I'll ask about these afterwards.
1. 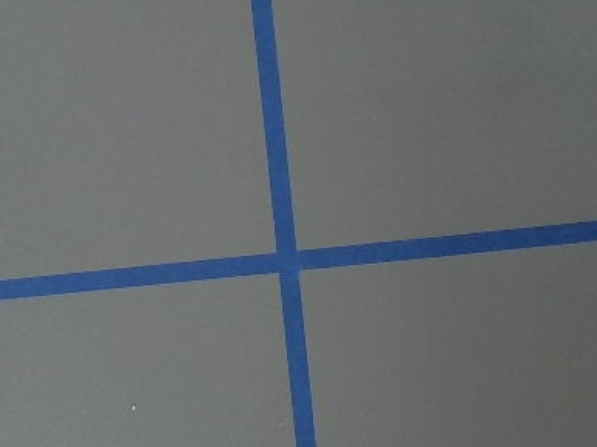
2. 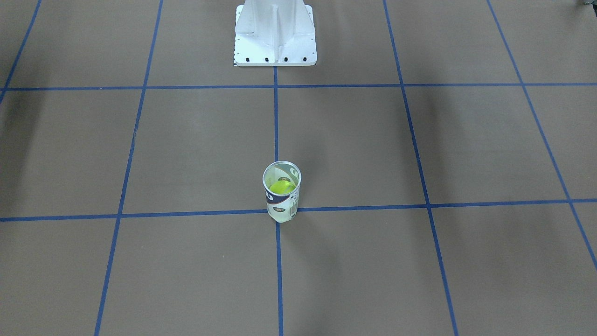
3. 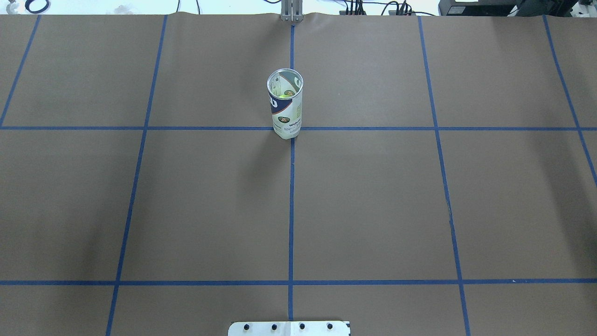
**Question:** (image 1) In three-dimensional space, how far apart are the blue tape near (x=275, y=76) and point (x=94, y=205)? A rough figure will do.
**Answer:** 4 inches.

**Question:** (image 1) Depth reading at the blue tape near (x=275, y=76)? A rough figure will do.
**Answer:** 14 inches.

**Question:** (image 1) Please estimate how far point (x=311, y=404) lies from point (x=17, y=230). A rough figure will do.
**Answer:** 7 inches.

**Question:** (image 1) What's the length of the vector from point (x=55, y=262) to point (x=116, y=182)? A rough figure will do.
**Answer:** 2 inches.

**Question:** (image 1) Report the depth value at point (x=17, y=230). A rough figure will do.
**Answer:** 14 inches.

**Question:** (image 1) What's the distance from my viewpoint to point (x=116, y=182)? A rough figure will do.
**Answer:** 14 inches.

